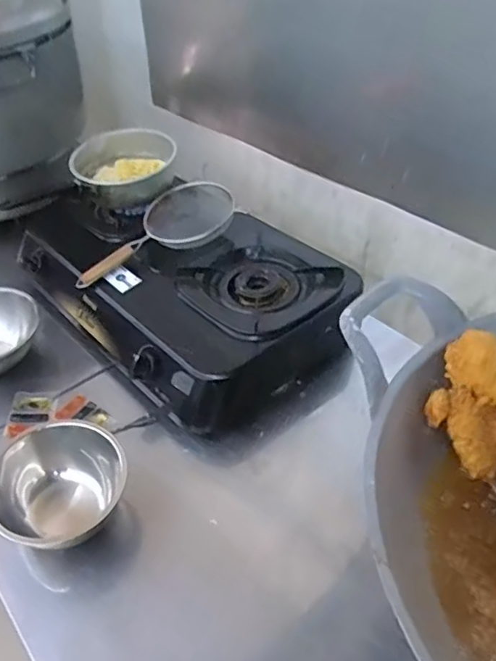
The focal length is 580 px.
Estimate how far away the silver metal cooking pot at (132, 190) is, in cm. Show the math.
Endpoints: (69, 169), (174, 169)
Physical span ≈ 19.9 cm
Span in the image = 174 − 69 = 105 px
Distance = focal length × physical span ÷ span in the image = 580 × 19.9 ÷ 105 = 109.9 cm
